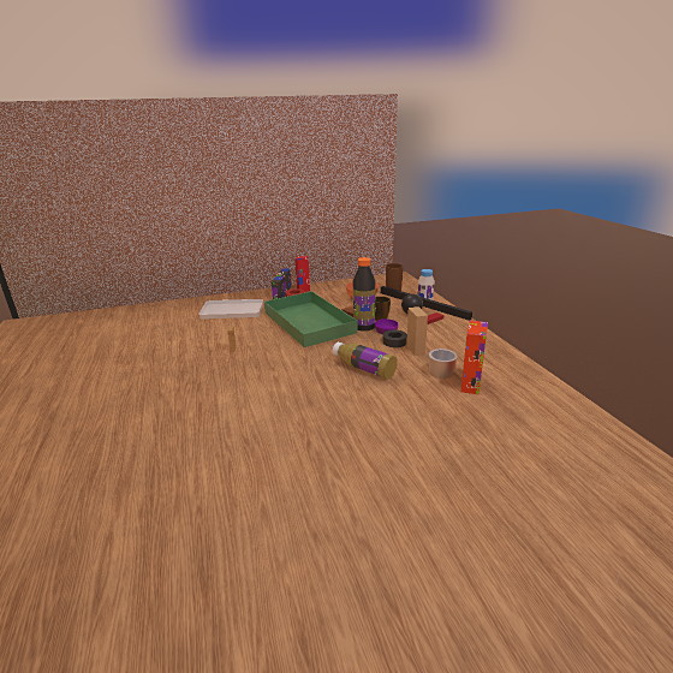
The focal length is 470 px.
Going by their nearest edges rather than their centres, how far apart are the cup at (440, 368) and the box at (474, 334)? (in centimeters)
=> 1.6 cm
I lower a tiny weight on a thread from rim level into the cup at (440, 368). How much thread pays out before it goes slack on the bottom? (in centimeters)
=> 3.7 cm
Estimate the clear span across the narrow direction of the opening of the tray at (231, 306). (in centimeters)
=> 10.1 cm
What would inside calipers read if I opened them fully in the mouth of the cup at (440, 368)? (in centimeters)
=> 4.7 cm
